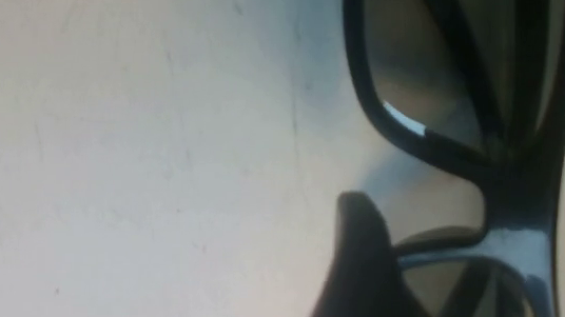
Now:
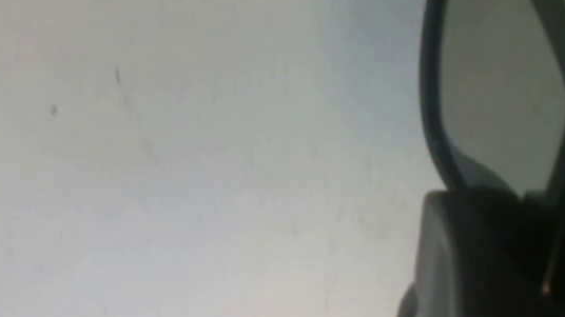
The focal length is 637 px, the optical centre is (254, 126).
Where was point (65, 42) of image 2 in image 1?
out of view
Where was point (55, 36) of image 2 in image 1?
out of view
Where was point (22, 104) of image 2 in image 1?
out of view
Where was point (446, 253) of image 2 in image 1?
on the gripper
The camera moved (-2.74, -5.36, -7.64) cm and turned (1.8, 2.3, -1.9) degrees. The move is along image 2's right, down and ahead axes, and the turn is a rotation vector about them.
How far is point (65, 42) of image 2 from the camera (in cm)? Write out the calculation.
Match in image 1: out of view, so can't triangulate
Depth ~ 22.7 cm
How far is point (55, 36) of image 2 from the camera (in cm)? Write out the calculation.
Match in image 1: out of view, so can't triangulate
Depth ~ 22.7 cm
